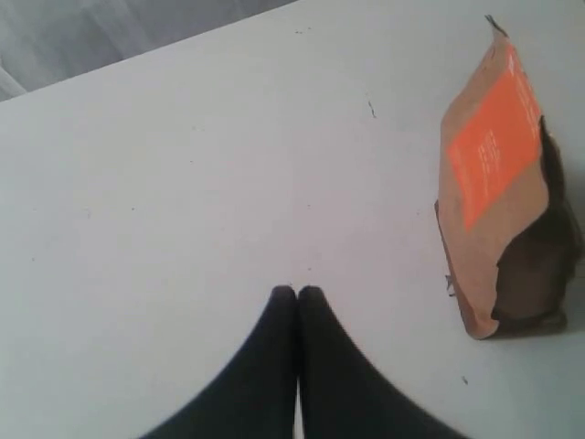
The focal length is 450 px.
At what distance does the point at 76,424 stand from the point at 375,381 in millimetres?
353

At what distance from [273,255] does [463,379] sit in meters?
0.170

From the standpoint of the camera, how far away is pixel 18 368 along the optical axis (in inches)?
15.40

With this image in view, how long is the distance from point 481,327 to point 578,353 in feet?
0.181

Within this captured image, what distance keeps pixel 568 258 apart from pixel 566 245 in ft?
0.043

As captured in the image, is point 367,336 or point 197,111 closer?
point 367,336

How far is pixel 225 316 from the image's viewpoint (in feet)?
1.183

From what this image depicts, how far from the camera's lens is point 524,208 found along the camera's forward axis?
0.622ft

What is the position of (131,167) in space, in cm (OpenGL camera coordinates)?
(-18.3, 3.6, -51.5)

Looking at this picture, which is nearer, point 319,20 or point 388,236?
point 388,236

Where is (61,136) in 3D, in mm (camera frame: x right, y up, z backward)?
(-303, 82, -598)

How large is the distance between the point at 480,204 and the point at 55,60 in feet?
2.320

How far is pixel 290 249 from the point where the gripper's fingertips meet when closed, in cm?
26.1

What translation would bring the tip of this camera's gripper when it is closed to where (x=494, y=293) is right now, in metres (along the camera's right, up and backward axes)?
(0.106, -0.018, -0.122)

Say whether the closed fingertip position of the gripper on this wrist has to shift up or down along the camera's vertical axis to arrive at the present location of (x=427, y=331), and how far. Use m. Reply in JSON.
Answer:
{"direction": "down", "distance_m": 0.057}

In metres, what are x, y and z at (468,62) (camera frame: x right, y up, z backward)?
(0.179, 0.138, -0.458)

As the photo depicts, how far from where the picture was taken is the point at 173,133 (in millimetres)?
533

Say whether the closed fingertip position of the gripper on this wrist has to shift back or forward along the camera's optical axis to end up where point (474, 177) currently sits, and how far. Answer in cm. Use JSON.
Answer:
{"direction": "forward", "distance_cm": 11.8}

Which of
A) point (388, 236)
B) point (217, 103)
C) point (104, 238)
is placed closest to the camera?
point (388, 236)

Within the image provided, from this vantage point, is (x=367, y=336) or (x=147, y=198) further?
(x=147, y=198)

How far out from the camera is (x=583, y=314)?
11.27 inches

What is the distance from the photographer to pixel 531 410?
0.263 metres

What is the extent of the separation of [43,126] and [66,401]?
410mm

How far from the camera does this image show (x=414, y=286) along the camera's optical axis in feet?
1.077

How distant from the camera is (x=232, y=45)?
618mm

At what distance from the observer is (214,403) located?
2.65 inches

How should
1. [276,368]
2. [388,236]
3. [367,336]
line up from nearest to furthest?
[276,368]
[367,336]
[388,236]
